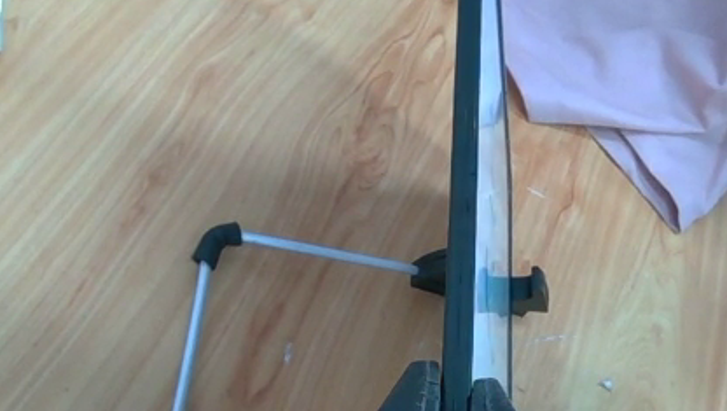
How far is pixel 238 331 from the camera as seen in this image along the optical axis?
1.100 ft

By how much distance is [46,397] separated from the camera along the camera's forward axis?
0.977 feet

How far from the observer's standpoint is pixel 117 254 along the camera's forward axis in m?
0.335

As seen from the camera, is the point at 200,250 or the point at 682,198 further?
the point at 682,198

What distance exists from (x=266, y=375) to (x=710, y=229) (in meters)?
0.310

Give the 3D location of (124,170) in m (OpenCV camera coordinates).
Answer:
(-0.105, -0.014, 0.356)

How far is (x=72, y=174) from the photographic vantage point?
0.347 metres

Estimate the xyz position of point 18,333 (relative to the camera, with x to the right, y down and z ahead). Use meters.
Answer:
(-0.133, 0.051, 0.307)

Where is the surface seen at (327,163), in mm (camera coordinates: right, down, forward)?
(-17, -20, 395)

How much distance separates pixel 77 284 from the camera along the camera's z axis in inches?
12.74

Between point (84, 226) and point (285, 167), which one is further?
point (285, 167)

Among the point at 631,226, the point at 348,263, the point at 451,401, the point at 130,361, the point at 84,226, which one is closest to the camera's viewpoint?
the point at 451,401

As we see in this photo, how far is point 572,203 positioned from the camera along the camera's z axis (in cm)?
44.1

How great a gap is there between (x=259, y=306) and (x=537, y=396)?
145 millimetres

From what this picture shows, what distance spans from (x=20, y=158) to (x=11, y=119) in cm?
1.9

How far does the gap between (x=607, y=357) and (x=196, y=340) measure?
0.216 meters

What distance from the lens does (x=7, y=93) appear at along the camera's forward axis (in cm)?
35.6

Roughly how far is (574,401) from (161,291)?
0.685 ft

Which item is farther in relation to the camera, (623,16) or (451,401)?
(623,16)

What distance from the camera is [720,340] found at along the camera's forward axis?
429mm

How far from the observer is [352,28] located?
447 mm

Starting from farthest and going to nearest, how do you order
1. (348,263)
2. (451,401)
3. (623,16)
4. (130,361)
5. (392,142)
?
(623,16) → (392,142) → (348,263) → (130,361) → (451,401)

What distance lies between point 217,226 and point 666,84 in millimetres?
297
